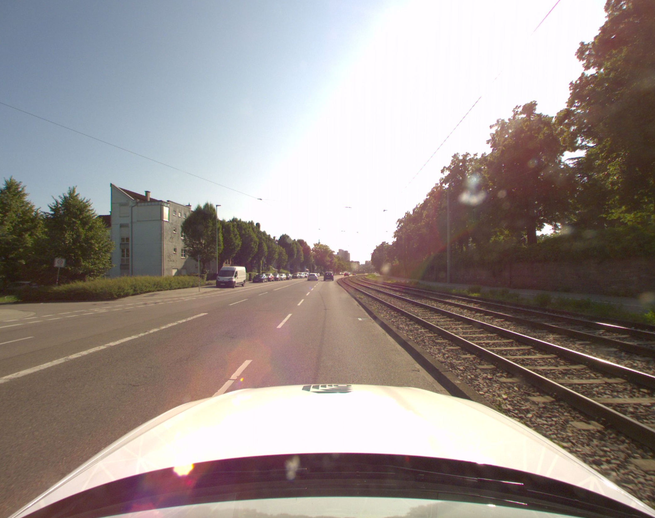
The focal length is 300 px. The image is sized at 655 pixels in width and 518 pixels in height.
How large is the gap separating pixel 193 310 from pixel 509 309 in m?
13.3

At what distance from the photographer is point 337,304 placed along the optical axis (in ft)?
47.9

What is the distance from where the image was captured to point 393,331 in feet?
24.5

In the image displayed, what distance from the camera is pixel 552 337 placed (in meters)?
7.28

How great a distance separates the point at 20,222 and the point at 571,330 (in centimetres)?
4030

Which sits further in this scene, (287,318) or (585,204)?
(585,204)

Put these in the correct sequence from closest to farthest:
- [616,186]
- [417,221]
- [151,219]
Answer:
[616,186] → [151,219] → [417,221]

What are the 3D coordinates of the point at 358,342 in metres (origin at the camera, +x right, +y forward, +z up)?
(0.67, 6.55, -1.80)

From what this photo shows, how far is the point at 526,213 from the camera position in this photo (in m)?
25.2

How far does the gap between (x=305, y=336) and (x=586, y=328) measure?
7683mm

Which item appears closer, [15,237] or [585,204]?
[585,204]

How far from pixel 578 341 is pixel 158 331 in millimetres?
10400

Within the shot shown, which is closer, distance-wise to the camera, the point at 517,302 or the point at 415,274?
the point at 517,302

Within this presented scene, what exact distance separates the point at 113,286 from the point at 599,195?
111 ft

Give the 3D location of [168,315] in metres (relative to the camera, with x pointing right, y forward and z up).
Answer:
(-6.25, 11.65, -2.18)

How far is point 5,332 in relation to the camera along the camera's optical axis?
28.9 ft

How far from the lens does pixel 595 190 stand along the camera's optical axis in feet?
69.4

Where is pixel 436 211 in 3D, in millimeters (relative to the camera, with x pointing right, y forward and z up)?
(13903, 39185, 5985)

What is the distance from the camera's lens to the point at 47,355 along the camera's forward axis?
5753 millimetres

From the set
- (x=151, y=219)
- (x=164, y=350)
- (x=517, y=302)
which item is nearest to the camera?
(x=164, y=350)

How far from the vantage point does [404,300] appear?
17.0m

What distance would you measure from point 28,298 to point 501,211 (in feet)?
123

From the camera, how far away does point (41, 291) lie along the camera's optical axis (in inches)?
827
